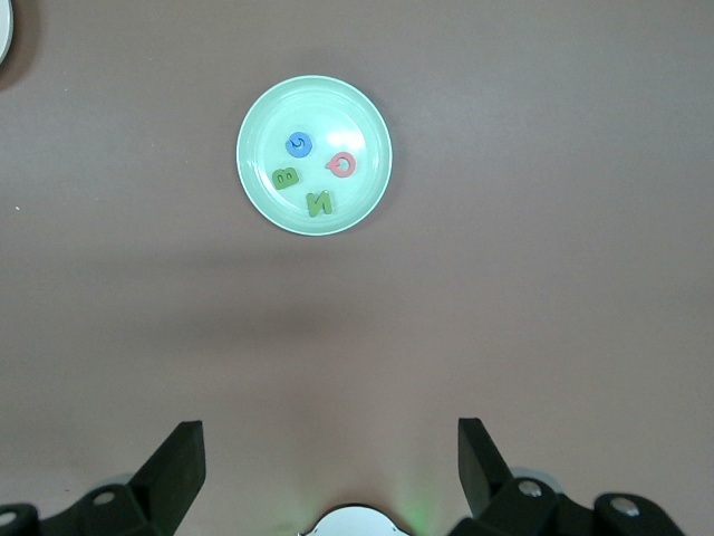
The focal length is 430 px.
Of the surface at 686,424 and the surface at 578,125, nearest the camera position is the surface at 578,125.
The surface at 686,424 and the surface at 369,22 sit about 736 millimeters from each other.
The z-distance from the camera to the surface at 620,27 is 535 millimeters.
Of the surface at 270,419 and the surface at 369,22, the one sitting further away is the surface at 270,419.
